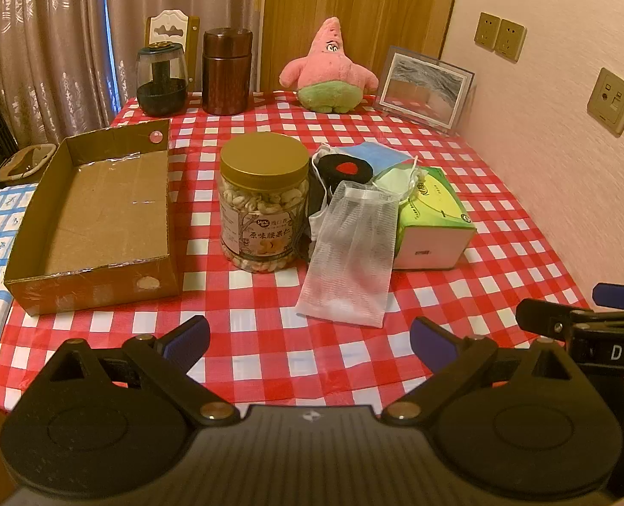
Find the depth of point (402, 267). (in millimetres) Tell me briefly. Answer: Seen from the camera, point (402, 267) lies at a depth of 390 millimetres.
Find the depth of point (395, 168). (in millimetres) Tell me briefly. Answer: Seen from the camera, point (395, 168) lies at a depth of 399 millimetres.
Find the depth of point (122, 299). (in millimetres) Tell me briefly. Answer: Seen from the camera, point (122, 299) lies at a depth of 307 millimetres.
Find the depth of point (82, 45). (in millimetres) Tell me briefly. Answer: Seen from the camera, point (82, 45) lies at a depth of 1061 millimetres.
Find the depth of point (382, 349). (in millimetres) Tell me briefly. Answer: Seen from the camera, point (382, 349) lies at a depth of 319 millimetres.
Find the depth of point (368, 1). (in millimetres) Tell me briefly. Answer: Seen from the camera, point (368, 1) lies at a depth of 611 millimetres.
